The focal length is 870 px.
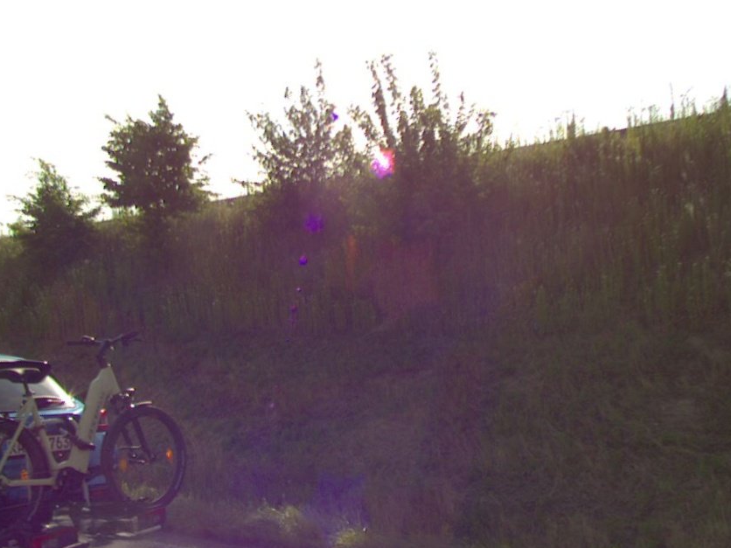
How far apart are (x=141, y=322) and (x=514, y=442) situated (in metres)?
9.25

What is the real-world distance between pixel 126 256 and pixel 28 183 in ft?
11.0

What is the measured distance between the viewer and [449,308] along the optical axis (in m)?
12.4

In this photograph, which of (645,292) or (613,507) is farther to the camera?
(645,292)

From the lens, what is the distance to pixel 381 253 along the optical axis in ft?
47.0

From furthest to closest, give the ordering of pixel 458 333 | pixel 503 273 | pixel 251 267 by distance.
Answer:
pixel 251 267 > pixel 503 273 > pixel 458 333

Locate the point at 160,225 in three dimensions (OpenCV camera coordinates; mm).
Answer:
(-4419, -1001, 18561)

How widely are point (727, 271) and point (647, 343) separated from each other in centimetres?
142

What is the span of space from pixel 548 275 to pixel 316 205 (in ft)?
18.5

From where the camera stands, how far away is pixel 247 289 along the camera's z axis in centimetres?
1558

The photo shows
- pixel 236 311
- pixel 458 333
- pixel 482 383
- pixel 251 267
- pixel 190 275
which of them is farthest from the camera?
pixel 190 275

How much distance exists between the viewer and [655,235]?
11.8m

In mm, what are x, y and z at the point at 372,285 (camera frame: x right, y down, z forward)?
(78, 188, 13822)

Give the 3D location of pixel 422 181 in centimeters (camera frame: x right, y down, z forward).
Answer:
(85, -138, 1385)

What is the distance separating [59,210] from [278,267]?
7.31m

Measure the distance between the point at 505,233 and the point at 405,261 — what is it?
62.7 inches

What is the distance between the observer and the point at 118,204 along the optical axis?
17884 mm

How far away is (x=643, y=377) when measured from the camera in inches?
374

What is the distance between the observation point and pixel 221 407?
14.8ft

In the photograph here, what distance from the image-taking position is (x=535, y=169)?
14824 mm

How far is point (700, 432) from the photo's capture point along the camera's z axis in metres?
8.47

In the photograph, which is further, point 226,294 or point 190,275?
point 190,275

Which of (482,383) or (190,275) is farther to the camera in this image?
(190,275)
